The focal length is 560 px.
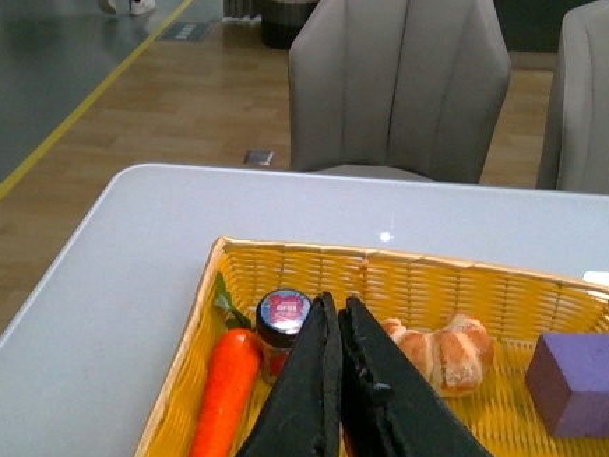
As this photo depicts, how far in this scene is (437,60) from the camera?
1.055 meters

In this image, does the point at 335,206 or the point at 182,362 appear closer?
the point at 182,362

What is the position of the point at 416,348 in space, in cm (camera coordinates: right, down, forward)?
(9.1, 9.7, 46.0)

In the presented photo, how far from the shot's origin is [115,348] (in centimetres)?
52.3

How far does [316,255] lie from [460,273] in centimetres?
13.3

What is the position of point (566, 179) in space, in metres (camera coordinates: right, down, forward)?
(0.477, -0.090, 1.028)

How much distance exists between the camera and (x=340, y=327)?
89 millimetres

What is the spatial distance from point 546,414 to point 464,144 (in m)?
0.727

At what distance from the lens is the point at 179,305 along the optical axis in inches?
22.51

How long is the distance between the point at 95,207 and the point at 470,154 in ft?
2.365

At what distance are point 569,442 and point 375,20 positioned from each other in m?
0.832

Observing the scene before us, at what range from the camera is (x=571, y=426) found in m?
0.438

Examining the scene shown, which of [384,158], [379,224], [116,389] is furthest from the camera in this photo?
[384,158]

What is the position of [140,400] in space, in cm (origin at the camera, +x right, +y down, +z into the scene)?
(-14.0, 14.6, 47.8)

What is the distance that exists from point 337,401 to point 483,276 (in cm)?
47.5

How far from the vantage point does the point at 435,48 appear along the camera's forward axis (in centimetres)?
104.8

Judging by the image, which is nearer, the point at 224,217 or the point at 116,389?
the point at 116,389

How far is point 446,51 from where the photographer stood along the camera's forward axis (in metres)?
1.043

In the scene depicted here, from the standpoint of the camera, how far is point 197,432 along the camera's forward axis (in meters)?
0.415

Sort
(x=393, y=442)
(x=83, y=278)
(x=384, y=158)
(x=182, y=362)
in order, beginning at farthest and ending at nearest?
(x=384, y=158) > (x=83, y=278) > (x=182, y=362) > (x=393, y=442)

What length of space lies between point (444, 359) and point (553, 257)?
27.8cm

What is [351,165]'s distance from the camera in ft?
4.030

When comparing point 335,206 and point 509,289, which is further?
point 335,206
